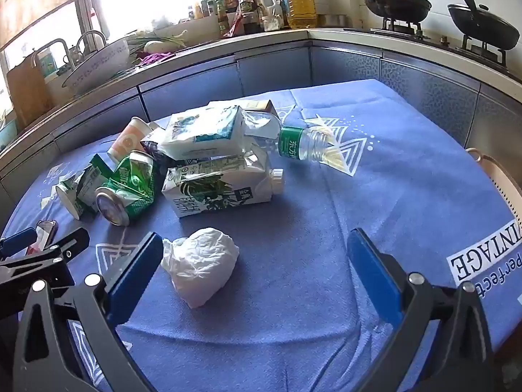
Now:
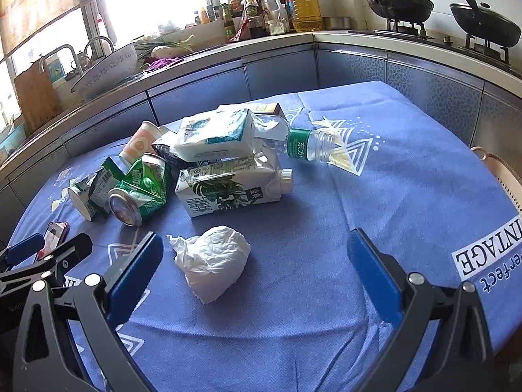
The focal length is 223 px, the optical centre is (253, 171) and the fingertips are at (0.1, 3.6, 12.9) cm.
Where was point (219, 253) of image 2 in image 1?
[206, 256]
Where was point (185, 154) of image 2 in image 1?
[174, 152]
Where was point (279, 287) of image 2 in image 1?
[268, 292]
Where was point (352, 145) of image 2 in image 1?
[345, 144]
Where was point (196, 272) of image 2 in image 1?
[182, 276]
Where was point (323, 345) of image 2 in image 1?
[314, 352]
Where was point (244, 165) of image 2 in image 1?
[233, 164]
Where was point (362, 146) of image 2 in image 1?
[356, 146]
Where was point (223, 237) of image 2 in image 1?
[211, 240]
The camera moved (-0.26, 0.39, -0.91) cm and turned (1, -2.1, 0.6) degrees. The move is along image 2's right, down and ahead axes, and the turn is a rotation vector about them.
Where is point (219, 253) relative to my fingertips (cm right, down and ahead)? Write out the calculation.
In image 1: (206, 256)
Lens distortion: small
Without the rotation = (206, 256) rotated by (-1, 2.1, -0.6) degrees = (215, 260)
Shift in y = 260 - 253 = 7 px, too small to triangulate
Depth by eye ≈ 19.0 cm
Right of the camera ≈ -3.1 cm
Down from the camera ≈ 7.4 cm
From the fingertips = (right, down, depth) - fingertips = (-3.1, 7.4, 19.0) - (0.1, 3.6, 12.9) = (-3.2, 3.8, 6.1) cm
Between the fingers? no
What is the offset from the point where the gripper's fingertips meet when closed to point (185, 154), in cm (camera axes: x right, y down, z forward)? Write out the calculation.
In image 1: (174, 152)
Lens distortion: small
Without the rotation = (174, 152) rotated by (-1, 2.1, -0.6) degrees = (183, 157)
Shift in y = 157 - 154 = 3 px, too small to triangulate
Depth by eye ≈ 27.4 cm
Right of the camera ≈ -8.6 cm
Down from the camera ≈ -2.2 cm
From the fingertips = (right, down, depth) - fingertips = (-8.6, -2.2, 27.4) - (0.1, 3.6, 12.9) = (-8.7, -5.8, 14.5) cm
Between the fingers? no
